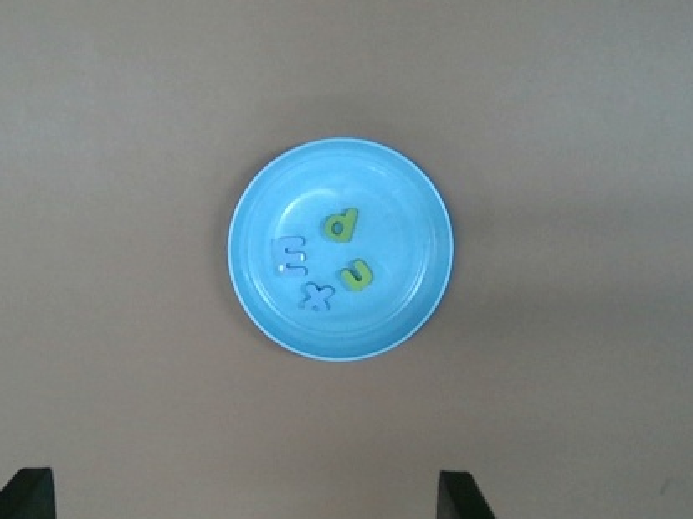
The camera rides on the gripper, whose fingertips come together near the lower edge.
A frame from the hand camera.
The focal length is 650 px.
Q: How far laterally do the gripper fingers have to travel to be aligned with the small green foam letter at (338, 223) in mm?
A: right by 57 millimeters
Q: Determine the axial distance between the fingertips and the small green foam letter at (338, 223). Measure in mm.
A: approx. 433 millimeters
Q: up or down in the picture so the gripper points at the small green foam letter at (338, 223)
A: up
